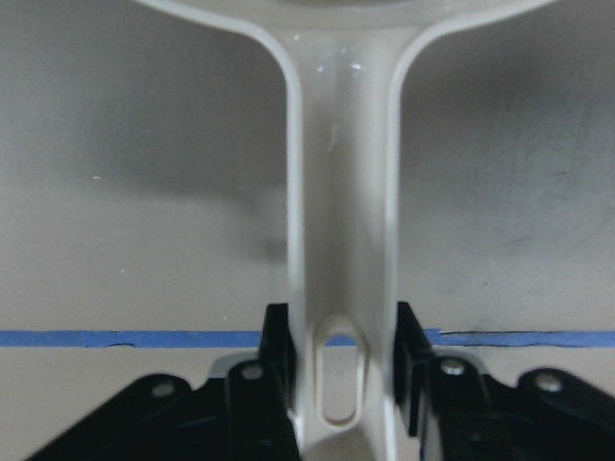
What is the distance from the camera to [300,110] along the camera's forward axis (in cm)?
15.7

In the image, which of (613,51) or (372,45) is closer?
(372,45)

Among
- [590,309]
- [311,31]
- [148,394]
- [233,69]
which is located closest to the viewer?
[148,394]

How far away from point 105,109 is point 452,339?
0.195 metres

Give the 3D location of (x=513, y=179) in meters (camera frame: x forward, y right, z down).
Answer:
(0.221, 0.092, -0.023)

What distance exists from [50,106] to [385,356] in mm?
169

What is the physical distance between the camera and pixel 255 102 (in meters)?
0.207

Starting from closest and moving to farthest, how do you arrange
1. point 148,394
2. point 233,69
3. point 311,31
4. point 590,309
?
point 148,394 < point 311,31 < point 233,69 < point 590,309

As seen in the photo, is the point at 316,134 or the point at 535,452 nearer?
the point at 535,452

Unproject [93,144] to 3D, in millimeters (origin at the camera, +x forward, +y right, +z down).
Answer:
(211, -92, -37)

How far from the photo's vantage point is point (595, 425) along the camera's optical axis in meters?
0.093

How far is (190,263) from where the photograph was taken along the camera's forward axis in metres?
0.231

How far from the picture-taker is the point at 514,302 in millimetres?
243

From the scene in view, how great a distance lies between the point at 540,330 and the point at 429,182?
99 millimetres

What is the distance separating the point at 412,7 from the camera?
166 millimetres

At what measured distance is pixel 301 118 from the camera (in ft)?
0.517

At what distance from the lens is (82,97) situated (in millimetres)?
204

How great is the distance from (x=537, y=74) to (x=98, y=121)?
18.5 cm

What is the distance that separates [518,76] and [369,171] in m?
0.092

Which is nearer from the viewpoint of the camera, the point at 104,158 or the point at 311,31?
the point at 311,31

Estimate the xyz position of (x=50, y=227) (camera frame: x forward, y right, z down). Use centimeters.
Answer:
(22.3, -11.7, -0.1)

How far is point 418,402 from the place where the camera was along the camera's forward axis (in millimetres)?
122

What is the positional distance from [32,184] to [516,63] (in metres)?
0.214
